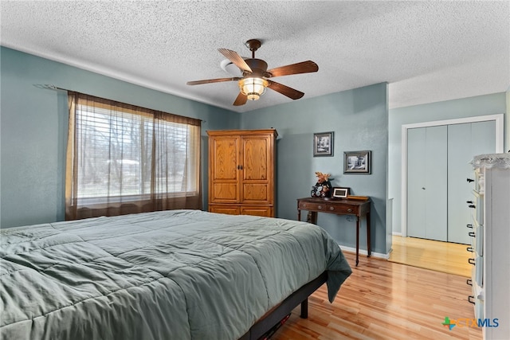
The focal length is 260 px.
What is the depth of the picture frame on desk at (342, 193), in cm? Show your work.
Edges: (332, 192), (350, 193)
True span ~ 26.6 cm
Span in pixels = sqrt((350 - 332)**2 + (193 - 192)**2) = 18 px
Depth = focal length * true span / span in pixels = 260 * 26.6 / 18 = 384.2 cm
